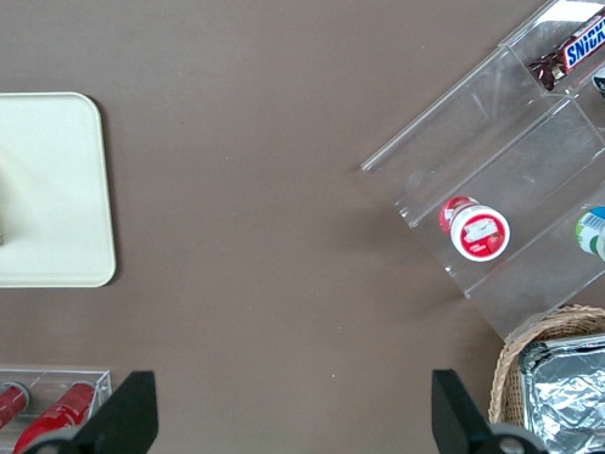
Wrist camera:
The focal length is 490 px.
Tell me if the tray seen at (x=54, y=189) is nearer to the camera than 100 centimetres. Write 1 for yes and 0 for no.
1
